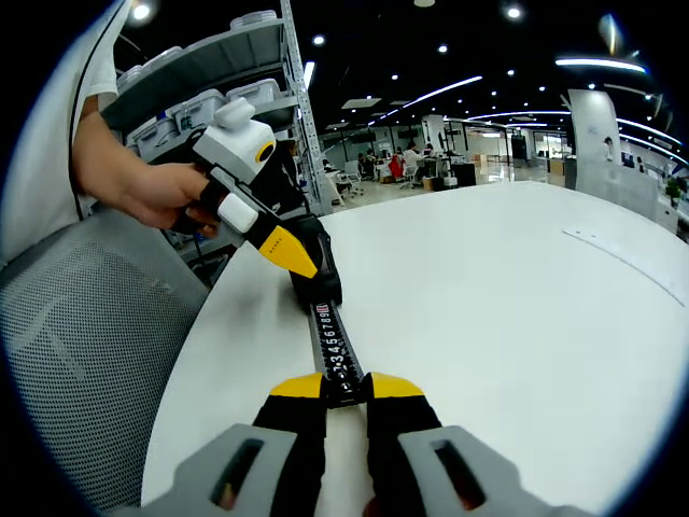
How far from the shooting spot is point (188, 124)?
785 millimetres

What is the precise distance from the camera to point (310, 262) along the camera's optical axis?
19.6cm

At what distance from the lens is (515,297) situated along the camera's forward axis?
16.8cm

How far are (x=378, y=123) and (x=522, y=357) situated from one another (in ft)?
21.93

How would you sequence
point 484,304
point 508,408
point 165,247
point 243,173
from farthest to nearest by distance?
1. point 165,247
2. point 243,173
3. point 484,304
4. point 508,408

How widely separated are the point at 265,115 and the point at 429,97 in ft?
18.54

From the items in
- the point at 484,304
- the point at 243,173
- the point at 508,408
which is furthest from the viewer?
the point at 243,173

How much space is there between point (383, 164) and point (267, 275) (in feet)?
19.06

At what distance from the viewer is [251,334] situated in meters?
0.20

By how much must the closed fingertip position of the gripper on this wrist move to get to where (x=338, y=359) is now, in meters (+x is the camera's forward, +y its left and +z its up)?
(0.009, 0.010, 0.003)

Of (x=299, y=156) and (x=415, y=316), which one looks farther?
(x=299, y=156)

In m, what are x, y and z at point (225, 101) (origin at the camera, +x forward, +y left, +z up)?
(0.934, 0.726, 0.971)

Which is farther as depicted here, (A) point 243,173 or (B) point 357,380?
(A) point 243,173

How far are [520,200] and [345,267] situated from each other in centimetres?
48.7

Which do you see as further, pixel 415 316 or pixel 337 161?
pixel 337 161

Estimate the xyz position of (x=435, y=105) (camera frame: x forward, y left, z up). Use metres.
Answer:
(4.838, -2.418, 4.493)

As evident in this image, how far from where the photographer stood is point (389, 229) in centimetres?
39.5

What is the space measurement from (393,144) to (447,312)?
639.4cm

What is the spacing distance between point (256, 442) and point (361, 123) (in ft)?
21.92

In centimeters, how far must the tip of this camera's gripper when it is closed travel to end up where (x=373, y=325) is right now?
6.2

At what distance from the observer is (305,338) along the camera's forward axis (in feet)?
0.61

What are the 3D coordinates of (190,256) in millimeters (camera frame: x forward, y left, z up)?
(942, 795, 47)

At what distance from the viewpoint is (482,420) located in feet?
0.29

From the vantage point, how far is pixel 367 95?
4313 millimetres

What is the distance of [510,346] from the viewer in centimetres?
12.6

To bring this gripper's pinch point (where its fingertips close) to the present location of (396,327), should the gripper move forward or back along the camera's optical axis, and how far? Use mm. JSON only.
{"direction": "forward", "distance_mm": 51}

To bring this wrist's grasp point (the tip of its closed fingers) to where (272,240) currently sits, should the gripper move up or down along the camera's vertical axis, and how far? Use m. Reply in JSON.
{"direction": "up", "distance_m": 0.083}
